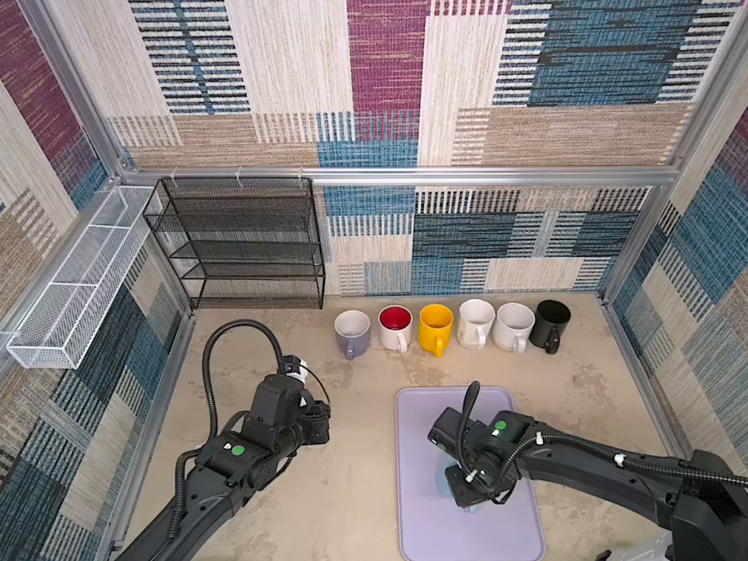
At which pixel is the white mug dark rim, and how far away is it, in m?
(395, 321), 1.109 m
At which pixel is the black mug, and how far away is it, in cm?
(552, 315), 107.0 cm
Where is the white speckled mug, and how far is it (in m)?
(515, 321), 1.111 m
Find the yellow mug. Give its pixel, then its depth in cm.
(436, 319), 109.2 cm
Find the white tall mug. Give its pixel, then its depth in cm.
(477, 314), 107.8 cm
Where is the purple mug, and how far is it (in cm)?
(352, 326), 109.7 cm
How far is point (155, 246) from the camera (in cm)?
107.7
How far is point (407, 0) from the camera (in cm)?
72.8
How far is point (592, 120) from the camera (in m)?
0.900
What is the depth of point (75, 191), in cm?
84.0
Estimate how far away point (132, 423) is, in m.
1.005
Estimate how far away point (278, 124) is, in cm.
88.9
